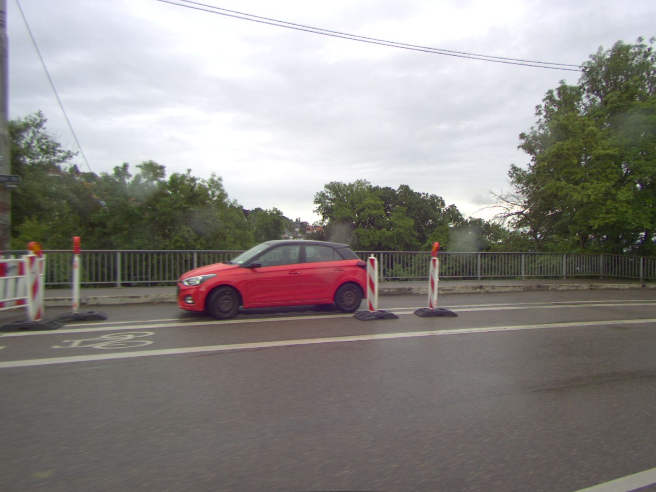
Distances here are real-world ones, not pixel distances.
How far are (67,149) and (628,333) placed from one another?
1360 inches

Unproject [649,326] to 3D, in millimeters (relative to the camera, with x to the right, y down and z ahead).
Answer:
(6056, 1448, 7374)

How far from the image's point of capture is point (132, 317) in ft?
24.6

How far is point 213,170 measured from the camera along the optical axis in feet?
112

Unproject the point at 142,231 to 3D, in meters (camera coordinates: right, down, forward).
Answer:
(-13.50, -1.03, 30.05)

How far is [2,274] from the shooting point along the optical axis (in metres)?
7.63

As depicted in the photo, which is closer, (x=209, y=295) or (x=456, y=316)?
(x=209, y=295)

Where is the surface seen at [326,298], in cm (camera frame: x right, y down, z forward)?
(-2, 105, 840)

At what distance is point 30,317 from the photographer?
262 inches

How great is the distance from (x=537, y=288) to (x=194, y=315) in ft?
33.7

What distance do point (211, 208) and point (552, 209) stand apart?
950 inches

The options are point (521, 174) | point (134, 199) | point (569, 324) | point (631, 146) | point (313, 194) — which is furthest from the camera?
point (313, 194)

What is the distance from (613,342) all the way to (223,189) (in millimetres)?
31638

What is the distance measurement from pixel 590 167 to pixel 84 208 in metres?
33.7

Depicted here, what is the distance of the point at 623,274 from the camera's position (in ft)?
53.7

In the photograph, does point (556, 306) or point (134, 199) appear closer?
point (556, 306)

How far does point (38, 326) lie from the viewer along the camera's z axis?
21.8 feet

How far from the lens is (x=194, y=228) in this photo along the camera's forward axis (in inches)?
1304

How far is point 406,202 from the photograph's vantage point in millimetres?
61395

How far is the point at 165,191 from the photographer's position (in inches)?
1267

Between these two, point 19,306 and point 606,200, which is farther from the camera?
point 606,200

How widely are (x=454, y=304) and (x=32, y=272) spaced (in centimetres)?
835

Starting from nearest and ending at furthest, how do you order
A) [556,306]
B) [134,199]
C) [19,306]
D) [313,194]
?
[19,306] < [556,306] < [134,199] < [313,194]
